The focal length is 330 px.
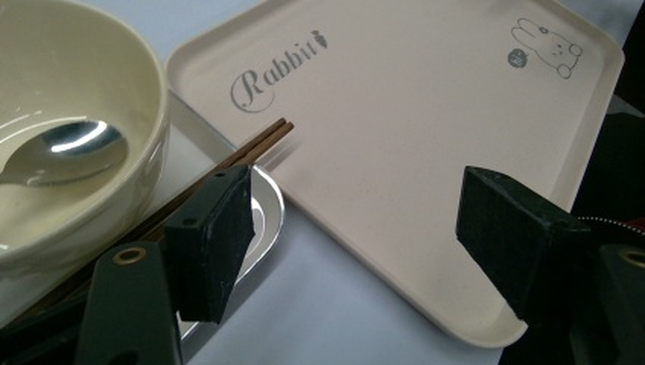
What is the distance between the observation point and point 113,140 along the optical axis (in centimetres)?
16.8

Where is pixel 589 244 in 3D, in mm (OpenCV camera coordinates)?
(56, 13, 68)

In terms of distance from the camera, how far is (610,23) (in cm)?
38.4

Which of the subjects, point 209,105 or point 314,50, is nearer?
point 209,105

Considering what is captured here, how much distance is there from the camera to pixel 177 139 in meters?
0.20

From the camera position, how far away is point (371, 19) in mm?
289

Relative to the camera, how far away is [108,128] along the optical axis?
0.551ft

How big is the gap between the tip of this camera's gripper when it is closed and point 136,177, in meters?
0.08

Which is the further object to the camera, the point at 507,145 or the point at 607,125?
the point at 607,125

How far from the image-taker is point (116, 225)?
12.5cm

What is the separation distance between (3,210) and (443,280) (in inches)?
8.74

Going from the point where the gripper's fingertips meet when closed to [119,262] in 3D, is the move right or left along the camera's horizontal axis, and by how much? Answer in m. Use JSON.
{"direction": "left", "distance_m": 0.051}

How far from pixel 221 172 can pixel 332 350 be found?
11.1cm

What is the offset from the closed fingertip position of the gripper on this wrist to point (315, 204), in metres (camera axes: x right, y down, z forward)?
(-0.014, 0.011, 0.081)

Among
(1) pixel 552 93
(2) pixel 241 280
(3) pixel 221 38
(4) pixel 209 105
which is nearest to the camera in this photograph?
(2) pixel 241 280

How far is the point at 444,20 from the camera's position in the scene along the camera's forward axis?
1.031ft

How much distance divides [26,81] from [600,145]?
403 millimetres

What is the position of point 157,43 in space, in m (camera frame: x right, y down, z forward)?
(-0.116, -0.098, 0.230)

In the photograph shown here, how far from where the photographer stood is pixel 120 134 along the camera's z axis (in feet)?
0.57

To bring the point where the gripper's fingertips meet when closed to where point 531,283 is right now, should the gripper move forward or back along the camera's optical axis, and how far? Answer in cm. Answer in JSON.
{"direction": "back", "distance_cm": 3.8}

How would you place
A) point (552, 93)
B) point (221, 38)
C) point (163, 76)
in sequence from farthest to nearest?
point (552, 93)
point (221, 38)
point (163, 76)

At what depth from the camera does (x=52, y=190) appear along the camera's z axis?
0.517ft

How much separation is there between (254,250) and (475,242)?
0.370 ft

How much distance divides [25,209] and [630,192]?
40.2cm

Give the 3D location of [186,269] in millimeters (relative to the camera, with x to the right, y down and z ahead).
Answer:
(-29, 19, 71)

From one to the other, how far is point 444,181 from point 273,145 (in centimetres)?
11.8

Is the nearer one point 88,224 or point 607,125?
point 88,224
